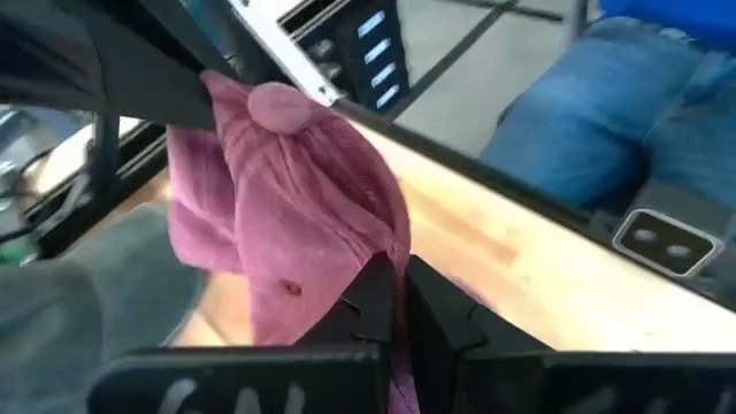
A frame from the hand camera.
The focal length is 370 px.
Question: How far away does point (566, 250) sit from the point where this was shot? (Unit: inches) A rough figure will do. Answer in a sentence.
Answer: From where the picture was taken, point (566, 250) is about 10 in away.

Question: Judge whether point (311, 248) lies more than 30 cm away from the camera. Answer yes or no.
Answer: No.

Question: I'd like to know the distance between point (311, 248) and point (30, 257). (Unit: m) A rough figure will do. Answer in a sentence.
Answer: Point (30, 257) lies at a distance from point (311, 248) of about 0.39 m.

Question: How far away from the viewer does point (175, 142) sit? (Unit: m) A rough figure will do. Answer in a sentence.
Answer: From the viewpoint of this photo, point (175, 142) is 0.12 m away.

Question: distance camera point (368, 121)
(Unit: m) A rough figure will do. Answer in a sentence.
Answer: In this image, the depth of point (368, 121) is roughly 0.39 m.

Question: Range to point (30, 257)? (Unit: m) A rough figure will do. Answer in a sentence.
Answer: The range from the camera to point (30, 257) is 0.35 m.

